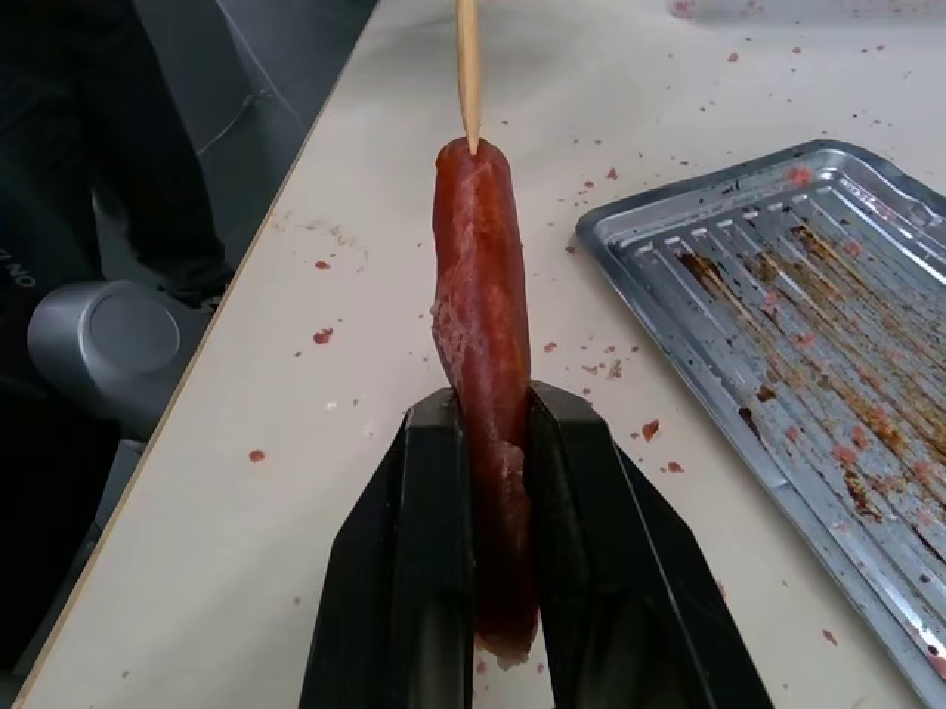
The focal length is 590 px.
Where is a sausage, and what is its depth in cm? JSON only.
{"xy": [481, 324], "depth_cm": 8.9}
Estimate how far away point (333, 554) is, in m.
0.065
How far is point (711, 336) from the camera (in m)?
0.201
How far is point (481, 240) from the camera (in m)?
0.097
